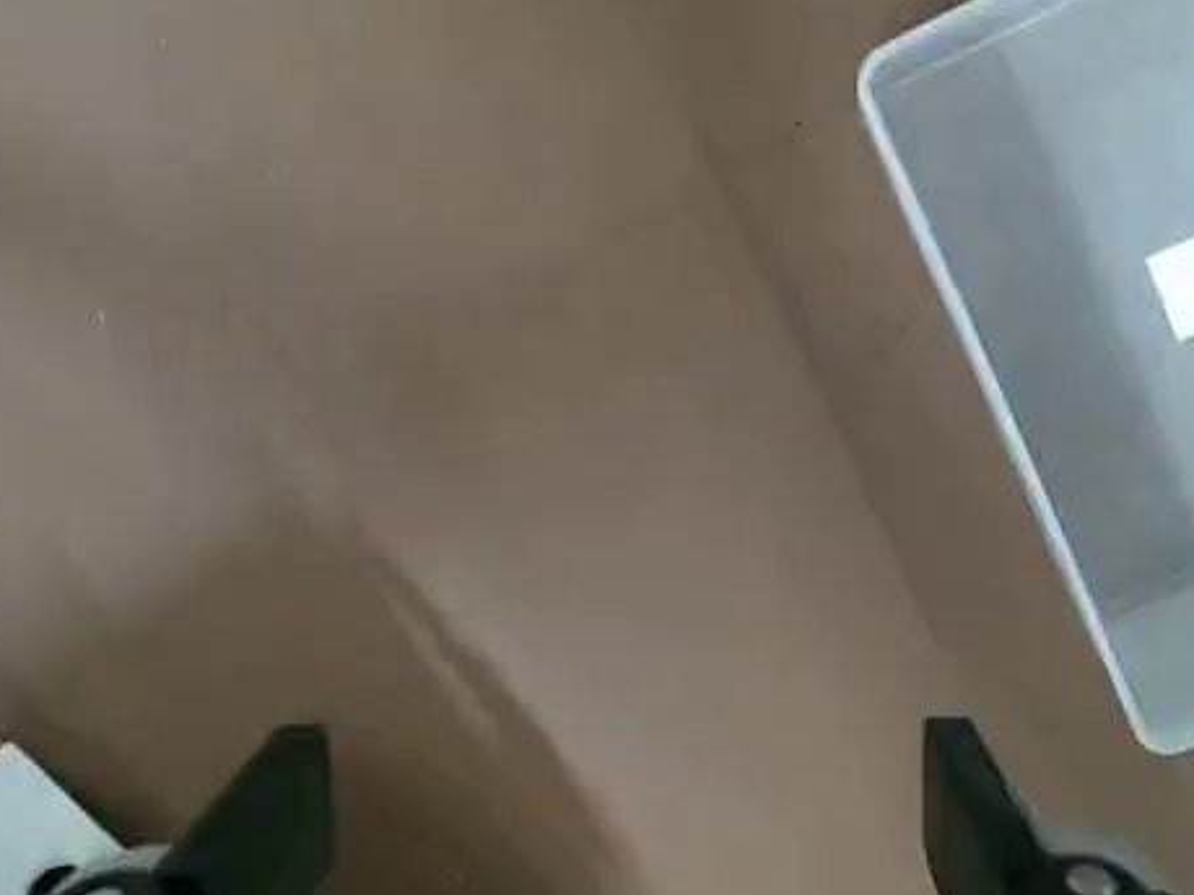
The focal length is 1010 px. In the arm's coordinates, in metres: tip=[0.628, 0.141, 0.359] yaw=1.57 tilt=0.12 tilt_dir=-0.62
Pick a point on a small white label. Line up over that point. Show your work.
Small white label: pixel (1192, 273)
Where the gripper would land: (726, 335)
Error right in the picture ≈ 0.223 m
Error up in the picture ≈ 0.031 m
Picture right, in the arm's axes = (cos(yaw), sin(yaw)) = (cos(1.57), sin(1.57)) = (0.001, 1.000)
Picture up, in the arm's axes = (-sin(yaw), cos(yaw)) = (-1.000, 0.001)
Move = error right * picture right + error up * picture up = 0.223 * (0.001, 1.000) + 0.031 * (-1.000, 0.001) = (-0.031, 0.223) m
Goal = tip + move = (0.628, 0.141) + (-0.031, 0.223) = (0.597, 0.364) m
Length of the move = sqrt((-0.031)^2 + 0.223^2) = 0.225 m
Lined up before the move (within 0.02 m)? 0.225 >= 0.02, so no
